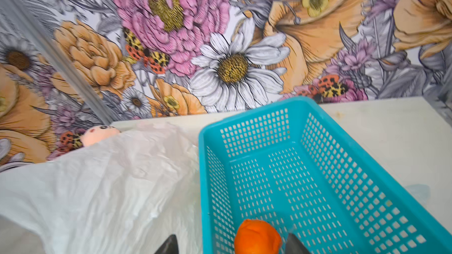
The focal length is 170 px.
<question>jaws right of the teal basket seen at (x=288, y=172)? Answer yes or no.</question>
<answer>no</answer>
<question>State which side of the image the orange fruit seen at (x=258, y=241) should be moved toward to align with the gripper.</question>
<answer>left</answer>
<question>Taking the teal basket seen at (x=288, y=172) as the reference, is the orange fruit seen at (x=258, y=241) closer or farther from the camera's point of view?</question>
<answer>closer</answer>
<question>Hey, if I want the gripper to line up with the orange fruit seen at (x=258, y=241), should it head down or up in the picture?</question>
<answer>down</answer>
<question>Judging by the image, which way, down or up, should the teal basket seen at (x=288, y=172) go to reach the orange fruit seen at (x=258, y=241)?</question>
<answer>down</answer>
